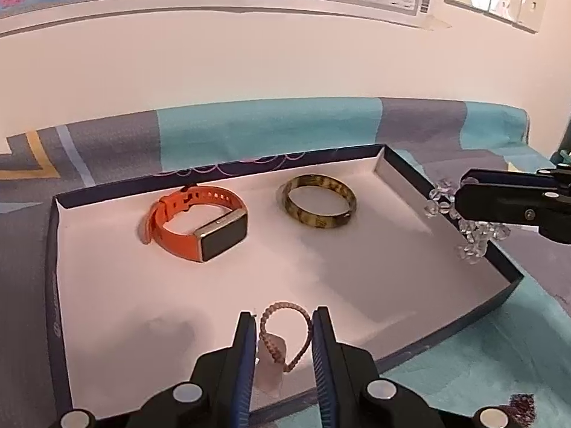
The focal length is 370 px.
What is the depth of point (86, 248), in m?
0.24
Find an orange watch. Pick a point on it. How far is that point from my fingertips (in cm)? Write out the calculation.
Where the fingertips would meet: at (280, 322), depth ≈ 13.1 cm
Orange watch: at (209, 241), depth ≈ 23.6 cm
Forward = object depth − fingertip depth = 23.6 − 13.1 = 10.5 cm
Right of the fingertips ≈ -4.5 cm
Down from the fingertips ≈ -2.5 cm
Total distance = √(forward² + right² + down²) = √(10.5² + (-4.5)² + (-2.5)²) = 11.7 cm
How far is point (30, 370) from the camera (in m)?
0.16
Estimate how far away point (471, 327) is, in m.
0.23
